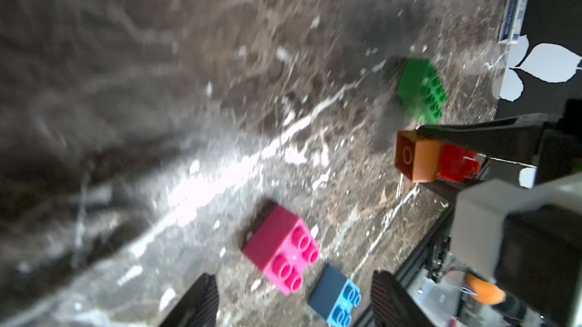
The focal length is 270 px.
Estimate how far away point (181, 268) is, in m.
0.12
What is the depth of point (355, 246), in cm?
24.3
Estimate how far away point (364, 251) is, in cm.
25.9
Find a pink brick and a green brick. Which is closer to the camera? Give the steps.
Pink brick: pixel (283, 247), depth ≈ 13.9 cm
Green brick: pixel (421, 92), depth ≈ 22.6 cm
Depths: 13.9 < 22.6
Closer to the camera: pink brick
